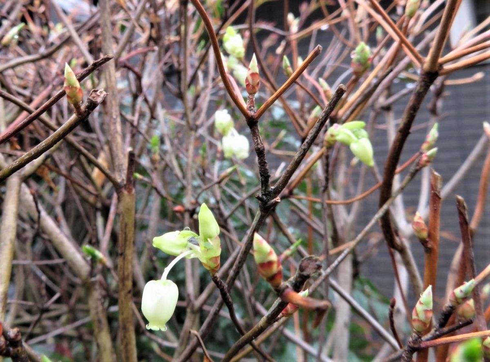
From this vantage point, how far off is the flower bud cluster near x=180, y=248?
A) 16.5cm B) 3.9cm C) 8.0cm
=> C) 8.0cm
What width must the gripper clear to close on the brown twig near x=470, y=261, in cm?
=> 0.2cm.
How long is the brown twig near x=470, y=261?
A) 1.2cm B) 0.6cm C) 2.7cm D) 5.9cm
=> C) 2.7cm
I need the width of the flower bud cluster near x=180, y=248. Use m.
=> 0.011m.
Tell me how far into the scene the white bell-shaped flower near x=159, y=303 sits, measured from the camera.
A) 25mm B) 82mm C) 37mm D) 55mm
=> B) 82mm
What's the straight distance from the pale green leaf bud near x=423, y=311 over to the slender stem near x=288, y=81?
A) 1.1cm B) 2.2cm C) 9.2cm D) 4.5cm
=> D) 4.5cm
